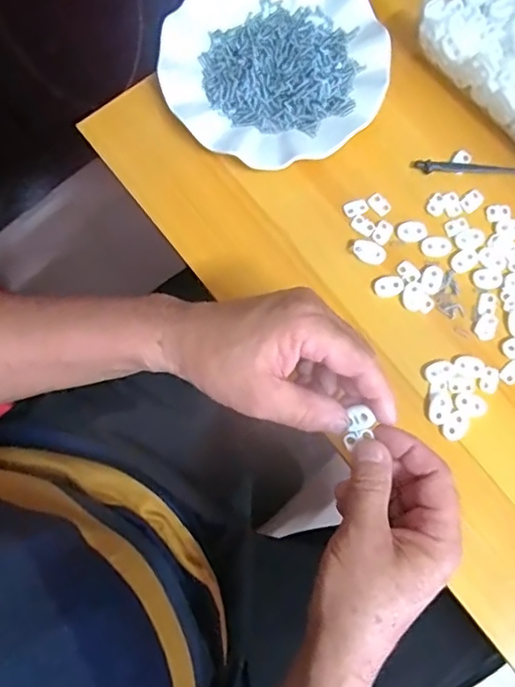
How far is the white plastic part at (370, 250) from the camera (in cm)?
46.0
